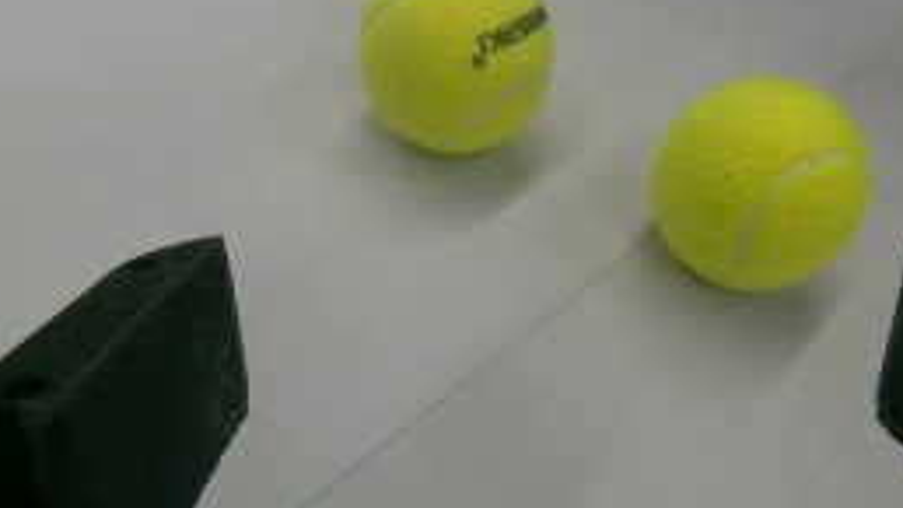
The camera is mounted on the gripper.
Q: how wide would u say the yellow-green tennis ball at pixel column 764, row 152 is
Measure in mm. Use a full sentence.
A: The width across the yellow-green tennis ball at pixel column 764, row 152 works out to 63 millimetres.
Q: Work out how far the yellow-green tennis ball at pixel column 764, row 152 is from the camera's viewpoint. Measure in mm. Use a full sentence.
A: Relative to the camera, the yellow-green tennis ball at pixel column 764, row 152 sits at a depth of 213 millimetres.
